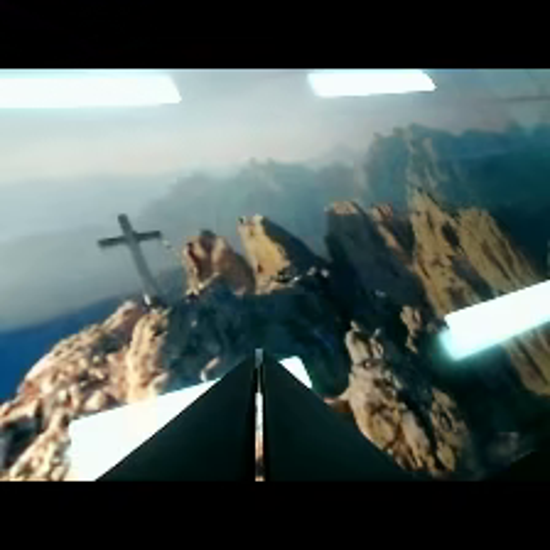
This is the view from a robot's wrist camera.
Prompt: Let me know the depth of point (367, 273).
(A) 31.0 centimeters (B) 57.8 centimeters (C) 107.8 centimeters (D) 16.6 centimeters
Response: (B)

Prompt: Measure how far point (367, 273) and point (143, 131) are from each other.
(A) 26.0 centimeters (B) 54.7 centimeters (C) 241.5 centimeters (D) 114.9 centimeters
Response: (A)

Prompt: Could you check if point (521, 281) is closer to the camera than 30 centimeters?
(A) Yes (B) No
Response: (B)

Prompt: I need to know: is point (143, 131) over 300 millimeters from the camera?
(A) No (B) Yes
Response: (B)

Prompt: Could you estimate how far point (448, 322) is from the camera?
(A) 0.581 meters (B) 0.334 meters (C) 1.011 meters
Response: (A)

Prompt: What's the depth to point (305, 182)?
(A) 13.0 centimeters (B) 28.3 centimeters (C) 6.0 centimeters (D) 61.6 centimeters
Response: (D)

